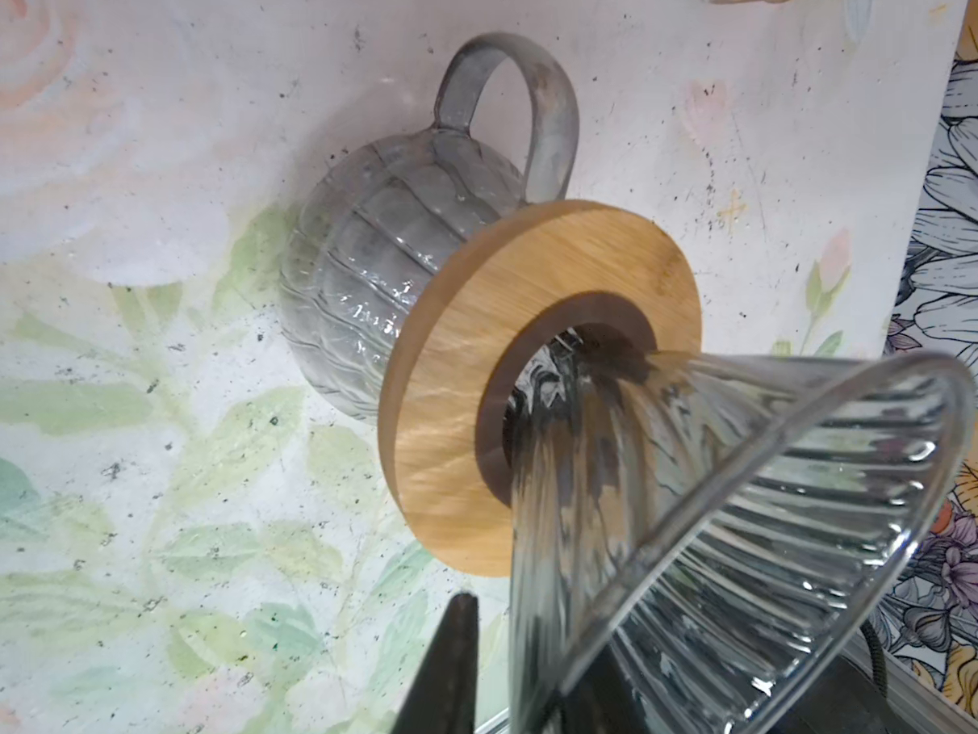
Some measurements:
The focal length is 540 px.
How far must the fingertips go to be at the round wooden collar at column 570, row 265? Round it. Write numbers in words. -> Three inches
